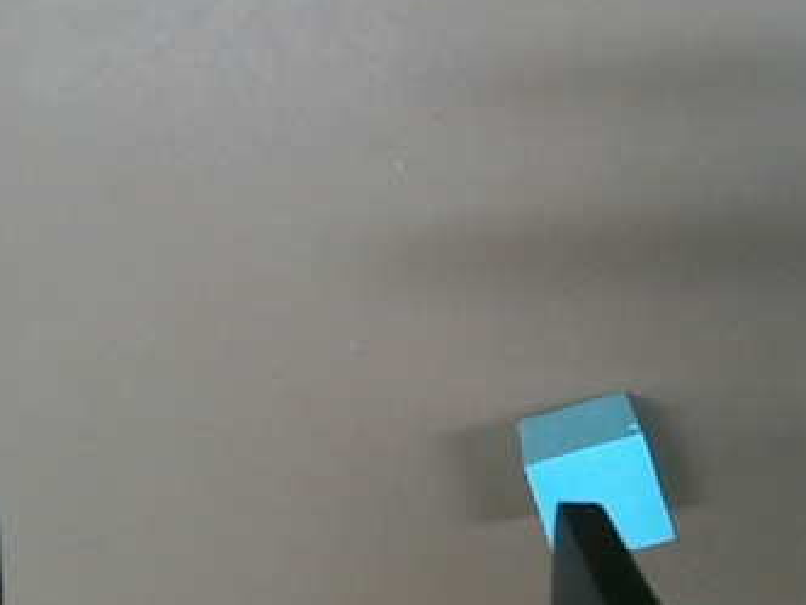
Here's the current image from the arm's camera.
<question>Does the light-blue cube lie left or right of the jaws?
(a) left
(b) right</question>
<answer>b</answer>
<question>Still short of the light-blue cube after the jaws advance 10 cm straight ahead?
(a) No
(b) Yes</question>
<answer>b</answer>
